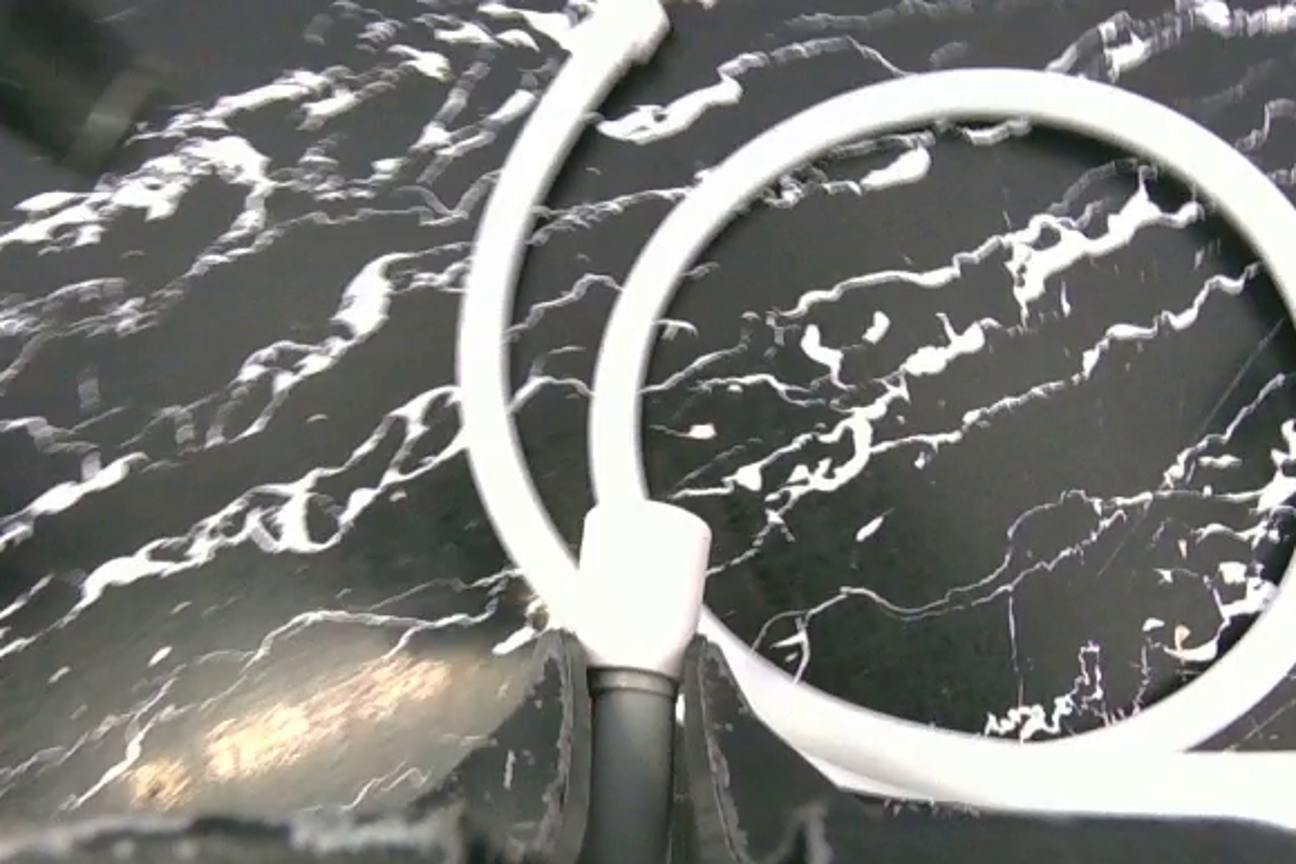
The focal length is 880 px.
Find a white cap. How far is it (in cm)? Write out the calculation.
Pixel: (645, 549)
Opposite edges: (630, 667), (651, 503)
Size in pixels = √((651 - 630)² + (667 - 503)²) = 165 px
True size ≈ 2.7 cm
Depth = focal length · true size / size in pixels = 880 · 2.7 / 165 = 14.4 cm
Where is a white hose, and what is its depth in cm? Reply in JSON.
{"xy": [1124, 766], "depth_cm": 23.1}
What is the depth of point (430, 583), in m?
0.262
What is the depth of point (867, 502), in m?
0.266
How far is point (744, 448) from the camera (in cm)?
27.3
